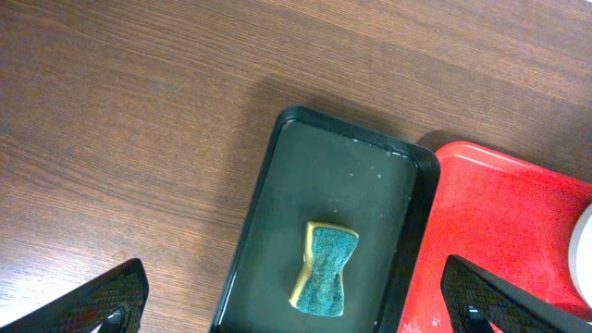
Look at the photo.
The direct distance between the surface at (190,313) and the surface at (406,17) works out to 17 in.
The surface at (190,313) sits 13 in from the camera.
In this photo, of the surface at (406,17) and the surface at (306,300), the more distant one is the surface at (406,17).
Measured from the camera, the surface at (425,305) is 14 in away.
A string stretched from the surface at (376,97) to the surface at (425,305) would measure 10 in.
